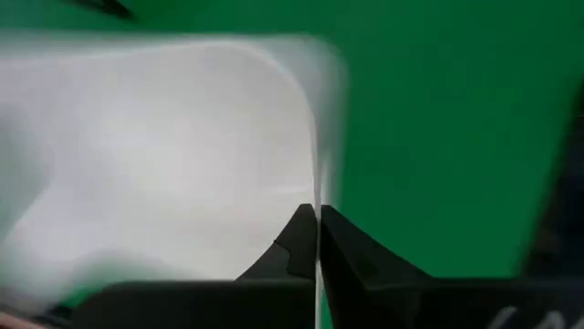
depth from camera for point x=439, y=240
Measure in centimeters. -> 34.0
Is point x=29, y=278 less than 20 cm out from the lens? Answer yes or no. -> no
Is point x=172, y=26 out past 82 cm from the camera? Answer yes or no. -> no
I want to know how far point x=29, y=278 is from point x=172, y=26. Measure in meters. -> 0.373
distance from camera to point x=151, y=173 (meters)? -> 0.349
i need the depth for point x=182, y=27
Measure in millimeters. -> 351
